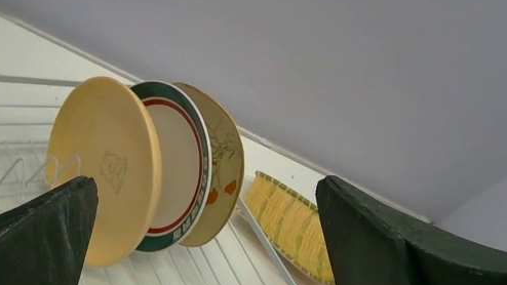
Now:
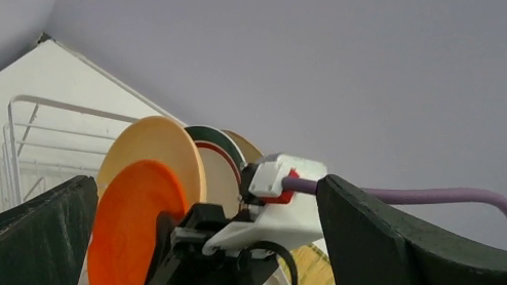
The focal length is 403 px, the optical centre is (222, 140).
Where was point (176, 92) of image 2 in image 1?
[126, 48]
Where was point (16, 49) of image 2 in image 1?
out of view
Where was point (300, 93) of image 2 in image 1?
[256, 34]
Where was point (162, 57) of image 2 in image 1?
[105, 11]
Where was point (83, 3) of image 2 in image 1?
out of view
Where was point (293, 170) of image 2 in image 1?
moved
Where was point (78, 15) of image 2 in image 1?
out of view
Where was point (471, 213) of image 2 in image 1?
[437, 135]
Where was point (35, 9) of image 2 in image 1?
out of view
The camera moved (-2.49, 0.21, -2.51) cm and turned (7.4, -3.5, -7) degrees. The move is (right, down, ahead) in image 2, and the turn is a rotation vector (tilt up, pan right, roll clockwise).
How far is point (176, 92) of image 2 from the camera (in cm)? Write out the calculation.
Same point in image 1: (126, 48)
Lens distortion: small
Without the rotation = (126, 48) rotated by (-7.4, 3.5, 7) degrees = (162, 93)
Shift in x = 162 − 176 = -14 px
Pixels from centre = 162 − 222 = -60 px
Depth = (focal length × move right − pixels from centre × move ahead) ÷ shift = (403 × (-2.49) − (-60) × (-2.51)) ÷ (-14) = (-1003.47 − 150.6) ÷ (-14) = -1154.07 ÷ (-14) = 82.4 cm
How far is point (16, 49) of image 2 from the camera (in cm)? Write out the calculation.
Same point in image 1: out of view, so can't triangulate
Depth ≈ 69.7 cm
